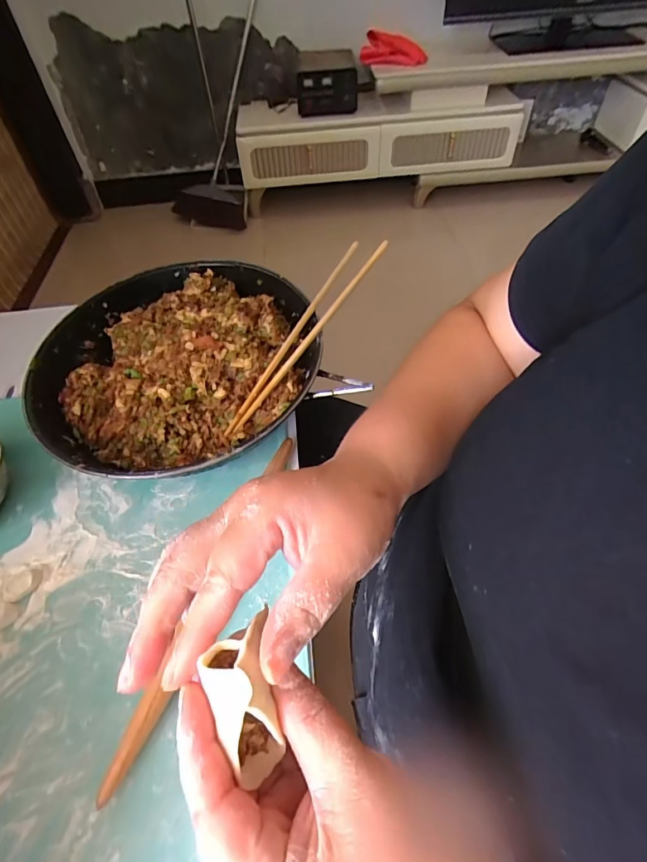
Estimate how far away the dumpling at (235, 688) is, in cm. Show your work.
Endpoints: (266, 607), (245, 790)
True size ≈ 7.1 cm
Size in the image = √((266 − 245)² + (790 − 607)²) = 184 px
Focal length ≈ 440 px
Depth = focal length × true size / size in the image = 440 × 7.1 / 184 = 17.0 cm
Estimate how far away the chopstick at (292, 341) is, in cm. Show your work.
Endpoints: (358, 242), (226, 436)
True size ≈ 25.6 cm
Size in the image = √((358 − 226)² + (436 − 242)²) = 235 px
Depth = focal length × true size / size in the image = 440 × 25.6 / 235 = 47.9 cm
